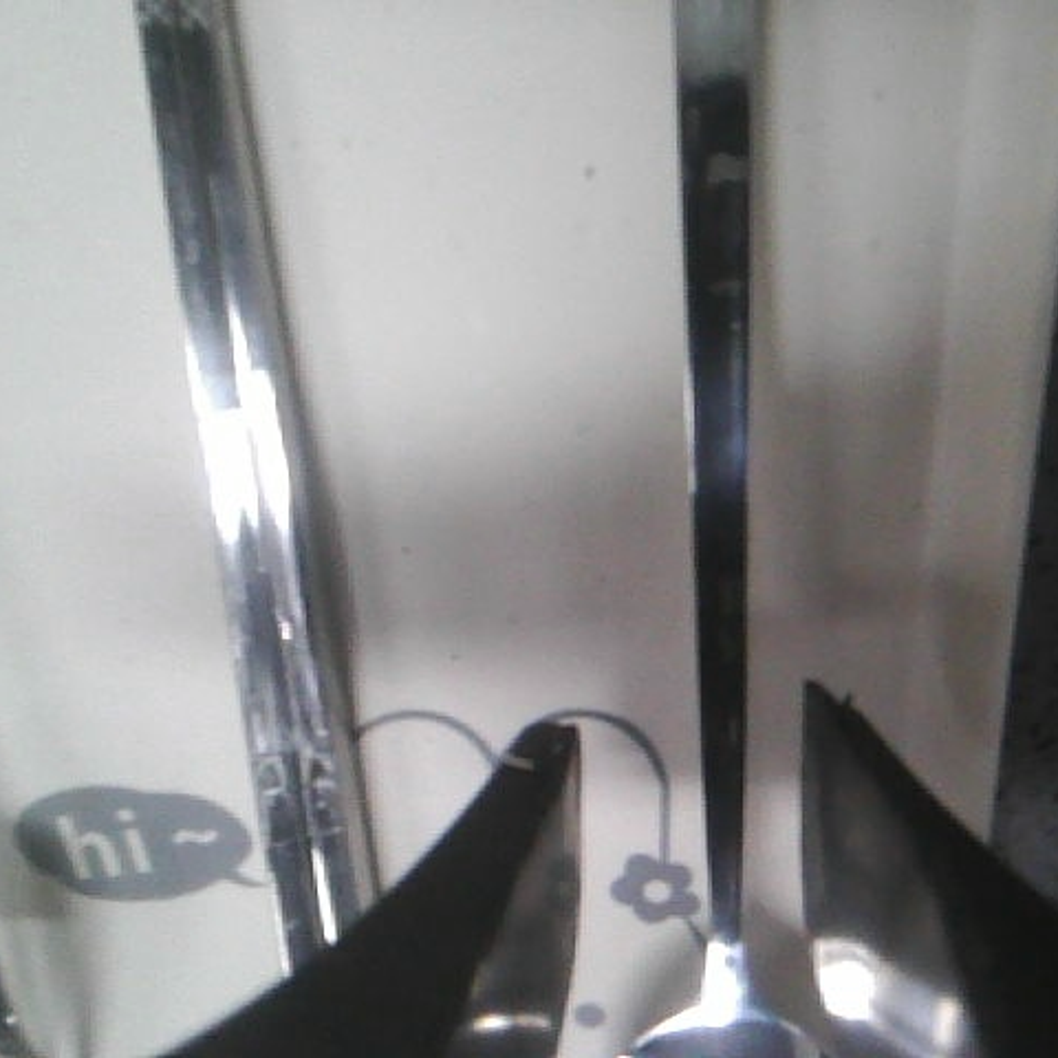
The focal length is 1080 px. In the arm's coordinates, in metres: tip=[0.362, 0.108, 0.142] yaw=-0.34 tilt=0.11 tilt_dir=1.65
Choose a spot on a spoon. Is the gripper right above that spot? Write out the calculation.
Spoon: at (730, 1023)
Where the gripper would land: (710, 697)
Gap right in the picture ≈ 0.002 m
Gap up in the picture ≈ -0.048 m
Picture right, in the arm's axes = (cos(yaw), sin(yaw)) = (cos(-0.34), sin(-0.34)) = (0.943, -0.333)
Picture up, in the arm's axes = (-sin(yaw), cos(yaw)) = (0.333, 0.943)
Move = gap right × picture right + gap up × picture up = 0.002 × (0.943, -0.333) + (-0.048) × (0.333, 0.943) = (-0.014, -0.046) m
New position = tip + move = (0.362, 0.108) + (-0.014, -0.046) = (0.348, 0.062) m
Length of the move = √((-0.014)² + (-0.046)²) = 0.048 m
Lined up (within 0.02 m)? 0.048 ≥ 0.02, so no
